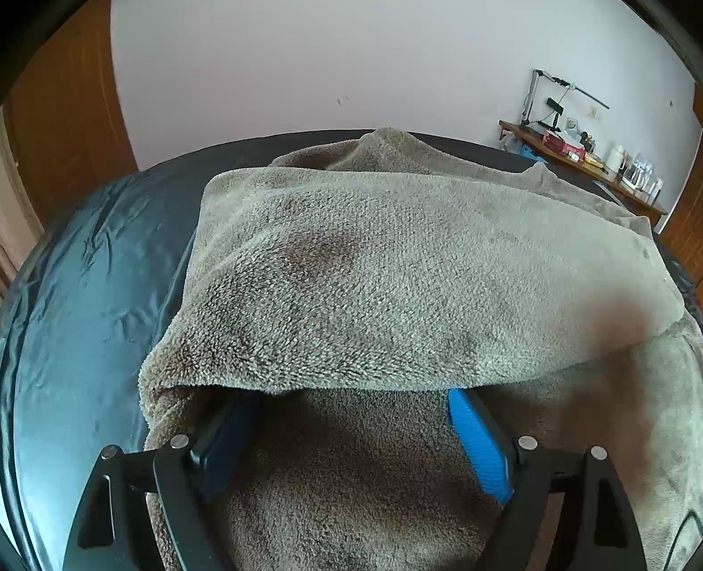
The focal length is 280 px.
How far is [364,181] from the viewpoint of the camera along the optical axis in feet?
0.549

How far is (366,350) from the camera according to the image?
0.092 meters

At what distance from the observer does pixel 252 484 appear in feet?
0.268

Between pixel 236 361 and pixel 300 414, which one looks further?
pixel 300 414

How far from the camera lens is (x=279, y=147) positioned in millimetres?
318

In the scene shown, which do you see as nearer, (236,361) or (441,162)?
(236,361)

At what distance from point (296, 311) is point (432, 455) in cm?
7.8

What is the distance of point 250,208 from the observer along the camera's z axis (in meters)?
0.136

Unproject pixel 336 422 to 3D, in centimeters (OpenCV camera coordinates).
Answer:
(-0.6, 5.5, 10.1)

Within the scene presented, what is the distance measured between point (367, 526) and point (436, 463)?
3.7 cm

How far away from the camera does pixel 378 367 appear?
9.0cm

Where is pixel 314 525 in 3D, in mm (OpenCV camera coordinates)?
(-14, 87, 72)

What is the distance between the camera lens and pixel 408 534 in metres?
0.069

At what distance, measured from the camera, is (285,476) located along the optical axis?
8.5 cm

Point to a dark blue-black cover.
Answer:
(82, 317)

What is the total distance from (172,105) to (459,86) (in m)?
1.549

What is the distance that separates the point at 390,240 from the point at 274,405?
91 mm

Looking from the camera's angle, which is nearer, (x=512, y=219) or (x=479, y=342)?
(x=479, y=342)
